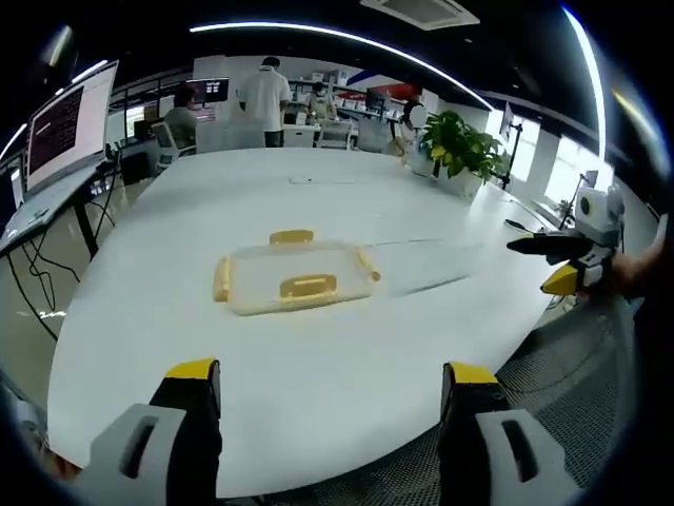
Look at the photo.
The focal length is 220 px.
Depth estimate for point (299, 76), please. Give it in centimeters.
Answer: I'd estimate 400.7 centimeters.
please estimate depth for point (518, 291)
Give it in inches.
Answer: Approximately 12.4 inches.
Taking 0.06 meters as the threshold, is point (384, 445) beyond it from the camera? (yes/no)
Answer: yes
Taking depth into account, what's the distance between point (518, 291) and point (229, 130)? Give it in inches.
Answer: Roughly 60.4 inches.
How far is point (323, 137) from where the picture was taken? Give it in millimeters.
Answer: Somewhere near 2958 millimeters.
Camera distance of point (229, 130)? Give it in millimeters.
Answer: About 1096 millimeters.
